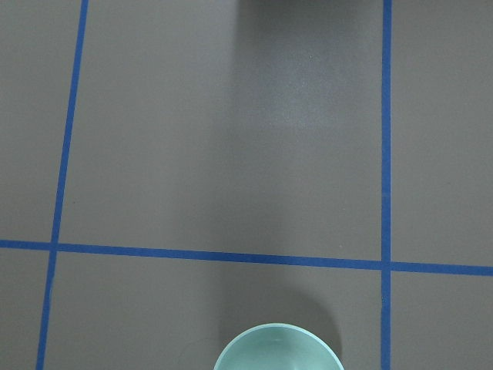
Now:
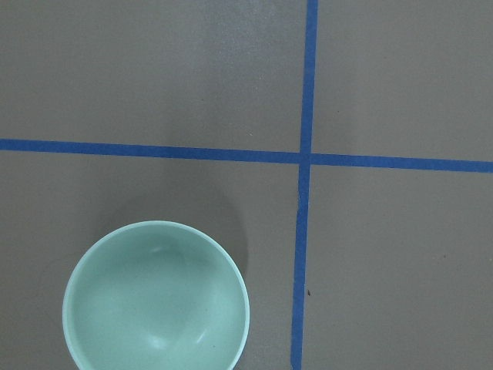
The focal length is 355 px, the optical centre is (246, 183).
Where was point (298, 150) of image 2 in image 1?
[380, 259]
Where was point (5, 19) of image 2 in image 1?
[154, 161]
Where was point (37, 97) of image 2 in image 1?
[177, 218]
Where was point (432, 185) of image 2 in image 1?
out of view
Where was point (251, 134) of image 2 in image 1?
[340, 245]
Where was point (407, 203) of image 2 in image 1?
[477, 305]
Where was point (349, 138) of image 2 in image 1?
[422, 249]
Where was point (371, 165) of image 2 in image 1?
[443, 271]
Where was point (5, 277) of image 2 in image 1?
[152, 357]
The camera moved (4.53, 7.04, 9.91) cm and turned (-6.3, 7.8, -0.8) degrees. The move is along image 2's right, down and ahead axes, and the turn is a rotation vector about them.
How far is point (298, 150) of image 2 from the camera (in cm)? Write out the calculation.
Same point in image 1: (380, 259)
Lens distortion: small
With the camera's turn undone = (380, 259) rotated by (6.3, -7.8, 0.8) degrees = (325, 218)
Parallax in y = 218 - 150 = 68 px
Pixels from centre = 218 - 183 = 35 px
Depth = (focal length * move down - pixels from centre * move ahead) / parallax = (355 * 7.04 - 35 * 9.91) / 68 = (2499.2 - 346.85) / 68 = 2152.35 / 68 = 31.7 cm
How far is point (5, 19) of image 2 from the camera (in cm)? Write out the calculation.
Same point in image 1: (154, 161)
Lens distortion: small
With the camera's turn undone = (154, 161) rotated by (6.3, -7.8, 0.8) degrees = (99, 118)
Parallax in y = 118 - 19 = 99 px
Pixels from centre = 118 - 183 = -65 px
Depth = (focal length * move down - pixels from centre * move ahead) / parallax = (355 * 7.04 - (-65) * 9.91) / 99 = (2499.2 - (-644.15)) / 99 = 3143.35 / 99 = 31.8 cm
